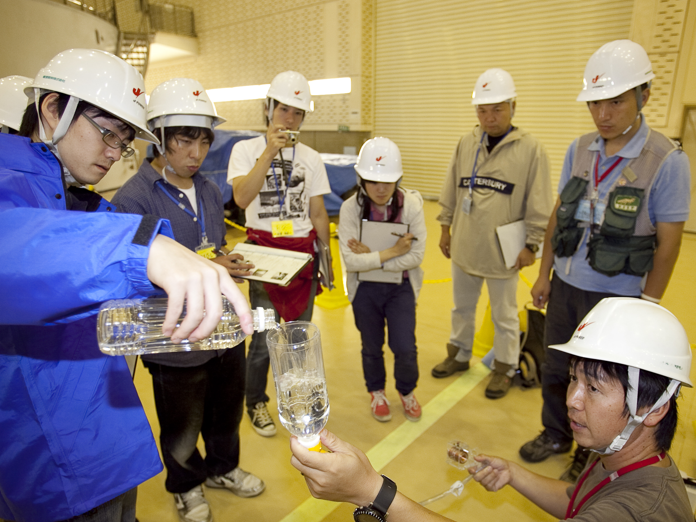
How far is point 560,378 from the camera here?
280 centimetres

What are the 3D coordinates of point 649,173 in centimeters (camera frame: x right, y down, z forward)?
(179, -52, 244)

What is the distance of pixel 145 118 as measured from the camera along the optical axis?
5.37ft

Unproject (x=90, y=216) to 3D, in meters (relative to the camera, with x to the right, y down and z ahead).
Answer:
(-0.48, -0.08, 0.84)

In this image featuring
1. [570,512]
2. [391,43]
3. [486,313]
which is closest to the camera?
[570,512]

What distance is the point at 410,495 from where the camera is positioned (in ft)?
8.80

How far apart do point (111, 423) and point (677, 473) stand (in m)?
1.86

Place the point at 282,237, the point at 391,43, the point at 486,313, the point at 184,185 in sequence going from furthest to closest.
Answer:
the point at 391,43, the point at 486,313, the point at 282,237, the point at 184,185

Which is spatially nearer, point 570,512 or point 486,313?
point 570,512

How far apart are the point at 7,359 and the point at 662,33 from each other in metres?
11.4

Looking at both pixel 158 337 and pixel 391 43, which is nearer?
pixel 158 337

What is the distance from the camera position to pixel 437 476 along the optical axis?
283 centimetres

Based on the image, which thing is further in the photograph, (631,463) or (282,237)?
(282,237)

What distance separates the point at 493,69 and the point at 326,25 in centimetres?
1252

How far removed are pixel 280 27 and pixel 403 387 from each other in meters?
15.9

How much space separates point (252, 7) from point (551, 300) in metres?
17.5

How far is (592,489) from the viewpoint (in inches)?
58.4

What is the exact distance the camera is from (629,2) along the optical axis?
8911 mm

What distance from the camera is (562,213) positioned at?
279 centimetres

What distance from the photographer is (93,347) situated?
135cm

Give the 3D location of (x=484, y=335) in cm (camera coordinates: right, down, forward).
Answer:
(149, 81, 451)

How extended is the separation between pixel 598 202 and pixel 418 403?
2.07 meters

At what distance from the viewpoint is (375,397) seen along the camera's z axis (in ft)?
11.5
